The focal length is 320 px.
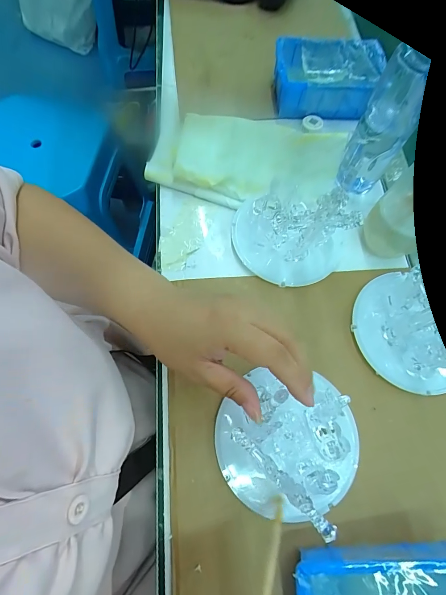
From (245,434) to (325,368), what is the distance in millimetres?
102

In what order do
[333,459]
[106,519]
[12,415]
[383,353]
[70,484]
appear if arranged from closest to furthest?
[12,415] → [70,484] → [106,519] → [333,459] → [383,353]

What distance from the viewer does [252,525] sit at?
27.0cm

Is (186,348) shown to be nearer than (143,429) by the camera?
Yes

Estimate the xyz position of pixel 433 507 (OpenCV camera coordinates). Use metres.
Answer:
(0.185, 0.185, 0.279)

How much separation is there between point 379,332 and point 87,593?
0.321 m

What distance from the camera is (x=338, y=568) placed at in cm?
22.0

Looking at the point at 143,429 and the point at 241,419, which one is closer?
the point at 241,419

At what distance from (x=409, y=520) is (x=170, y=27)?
75.5 centimetres

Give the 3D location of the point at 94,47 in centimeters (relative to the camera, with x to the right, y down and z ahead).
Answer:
(-67.3, -131.1, 165.6)

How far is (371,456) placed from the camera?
0.979 feet

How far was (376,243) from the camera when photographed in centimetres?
37.5

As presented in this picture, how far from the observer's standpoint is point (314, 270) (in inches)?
14.08

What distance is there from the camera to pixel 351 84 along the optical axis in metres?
0.414

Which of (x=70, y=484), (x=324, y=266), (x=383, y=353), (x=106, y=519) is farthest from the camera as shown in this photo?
(x=324, y=266)

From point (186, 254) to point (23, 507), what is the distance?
26.6cm

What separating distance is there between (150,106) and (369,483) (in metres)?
1.169

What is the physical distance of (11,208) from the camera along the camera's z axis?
27.1 centimetres

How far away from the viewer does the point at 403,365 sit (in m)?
0.320

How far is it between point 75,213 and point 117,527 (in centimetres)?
30.1

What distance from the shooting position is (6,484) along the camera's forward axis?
0.163 m

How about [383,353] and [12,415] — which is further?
[383,353]

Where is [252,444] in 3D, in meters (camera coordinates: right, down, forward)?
(0.026, 0.131, 0.281)
